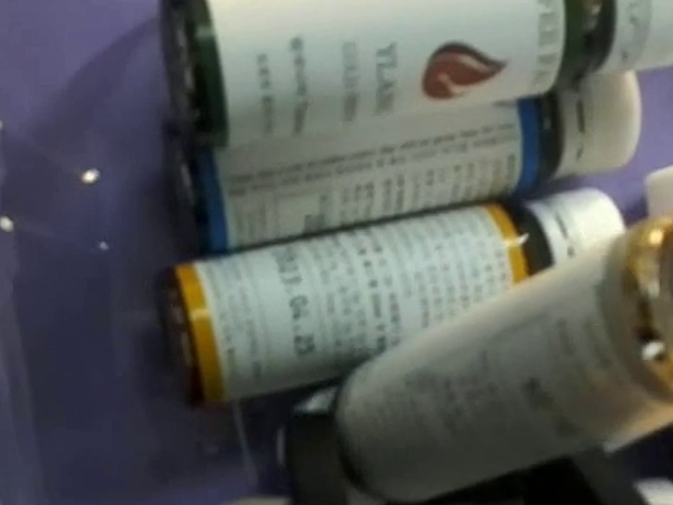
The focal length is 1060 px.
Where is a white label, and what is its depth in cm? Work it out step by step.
Location: (367, 38)
Opposite edges: (219, 63), (564, 11)
Apparent size = sqrt((564 - 219)^2 + (63 - 11)^2) = 349 px
True size ≈ 5.0 cm
Depth = focal length * true size / apparent size = 1060 * 5.0 / 349 = 15.2 cm
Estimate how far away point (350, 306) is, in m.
0.167
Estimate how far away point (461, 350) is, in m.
0.145
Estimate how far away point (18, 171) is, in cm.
18.5
